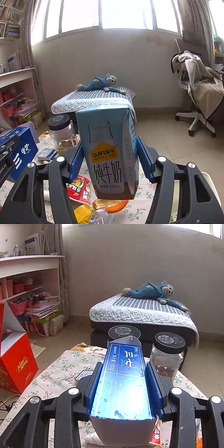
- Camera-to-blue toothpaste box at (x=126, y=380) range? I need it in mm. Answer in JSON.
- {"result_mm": 95}
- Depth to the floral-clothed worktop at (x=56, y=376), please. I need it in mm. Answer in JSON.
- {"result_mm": 429}
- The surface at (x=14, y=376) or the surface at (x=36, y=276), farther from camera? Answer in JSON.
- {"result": "surface at (x=36, y=276)"}
